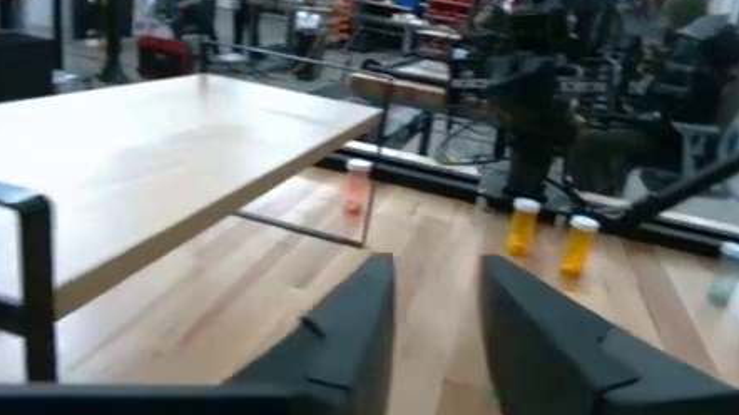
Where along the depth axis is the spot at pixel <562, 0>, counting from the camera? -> 55.7 cm
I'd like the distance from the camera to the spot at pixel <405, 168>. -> 81.5 cm
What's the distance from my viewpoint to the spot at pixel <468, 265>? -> 57.2 cm
